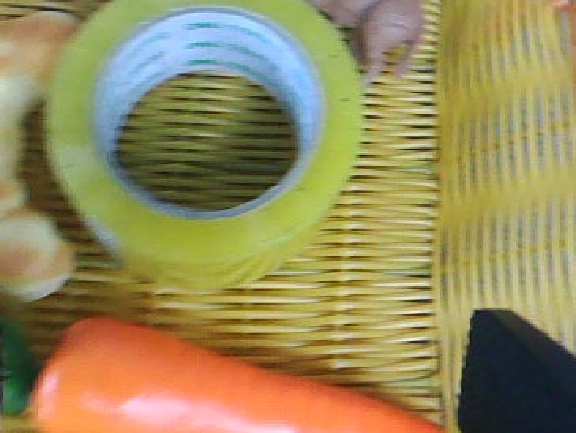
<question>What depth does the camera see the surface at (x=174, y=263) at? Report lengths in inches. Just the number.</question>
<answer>10.0</answer>
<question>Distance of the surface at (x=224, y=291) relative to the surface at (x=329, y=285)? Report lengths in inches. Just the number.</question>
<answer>1.6</answer>
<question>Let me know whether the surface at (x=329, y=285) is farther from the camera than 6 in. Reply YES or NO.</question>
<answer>YES</answer>
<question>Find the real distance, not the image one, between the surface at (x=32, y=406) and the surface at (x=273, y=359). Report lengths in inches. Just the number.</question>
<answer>3.5</answer>
